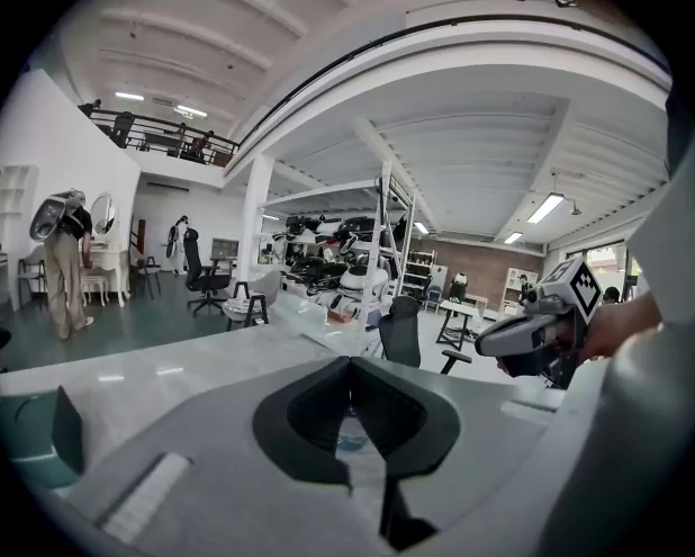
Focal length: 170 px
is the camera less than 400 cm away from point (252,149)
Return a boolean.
true

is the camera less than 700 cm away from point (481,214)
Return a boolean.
true

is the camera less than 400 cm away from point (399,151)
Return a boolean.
true

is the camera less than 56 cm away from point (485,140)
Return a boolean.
false

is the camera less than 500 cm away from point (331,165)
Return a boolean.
true

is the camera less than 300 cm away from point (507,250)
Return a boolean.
false

